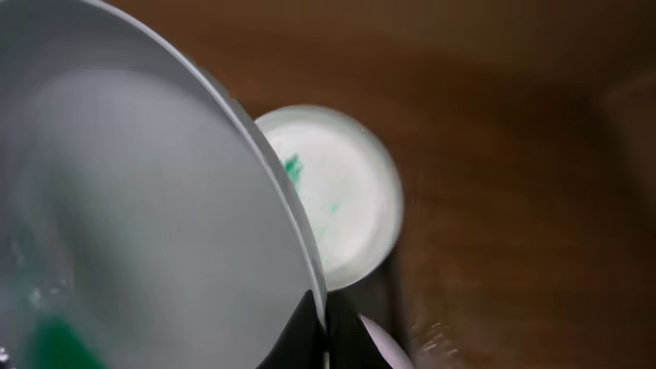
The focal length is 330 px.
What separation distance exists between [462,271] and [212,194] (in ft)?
1.157

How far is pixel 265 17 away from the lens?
1.569 feet

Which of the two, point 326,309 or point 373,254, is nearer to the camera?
point 326,309

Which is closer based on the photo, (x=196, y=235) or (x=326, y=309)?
(x=326, y=309)

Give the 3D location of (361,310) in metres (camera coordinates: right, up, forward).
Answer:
(0.036, -0.124, 0.325)

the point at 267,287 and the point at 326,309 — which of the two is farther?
the point at 267,287

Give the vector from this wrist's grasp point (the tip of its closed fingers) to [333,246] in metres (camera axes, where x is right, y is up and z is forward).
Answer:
(0.009, -0.029, 0.242)

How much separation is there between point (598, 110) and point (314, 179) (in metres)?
0.646

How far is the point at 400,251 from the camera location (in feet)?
1.223

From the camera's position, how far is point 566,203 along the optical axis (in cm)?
51.0

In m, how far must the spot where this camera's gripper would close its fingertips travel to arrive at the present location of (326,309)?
0.015

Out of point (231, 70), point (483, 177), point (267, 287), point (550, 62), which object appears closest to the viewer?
point (267, 287)

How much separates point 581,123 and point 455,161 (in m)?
0.363

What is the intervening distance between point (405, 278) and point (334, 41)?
36.0 cm

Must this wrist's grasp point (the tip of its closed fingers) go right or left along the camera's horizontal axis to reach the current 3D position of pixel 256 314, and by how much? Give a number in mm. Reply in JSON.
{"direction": "left", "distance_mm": 24}

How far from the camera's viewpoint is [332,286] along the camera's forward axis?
1.029ft

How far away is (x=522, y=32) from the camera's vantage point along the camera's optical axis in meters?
0.524

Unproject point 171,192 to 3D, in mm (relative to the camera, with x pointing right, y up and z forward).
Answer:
(-56, -3, 122)

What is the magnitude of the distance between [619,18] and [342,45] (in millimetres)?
431

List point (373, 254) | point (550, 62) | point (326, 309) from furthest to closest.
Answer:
point (550, 62), point (373, 254), point (326, 309)

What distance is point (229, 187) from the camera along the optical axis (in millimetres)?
112

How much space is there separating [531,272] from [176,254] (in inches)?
17.49

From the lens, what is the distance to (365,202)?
363 mm

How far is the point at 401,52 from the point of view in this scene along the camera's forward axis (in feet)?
1.775

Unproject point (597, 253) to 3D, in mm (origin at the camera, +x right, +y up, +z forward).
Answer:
(397, -102, 480)

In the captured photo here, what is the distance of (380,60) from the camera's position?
1.717 ft

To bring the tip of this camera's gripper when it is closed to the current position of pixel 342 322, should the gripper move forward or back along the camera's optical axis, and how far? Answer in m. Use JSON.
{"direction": "back", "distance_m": 0.023}
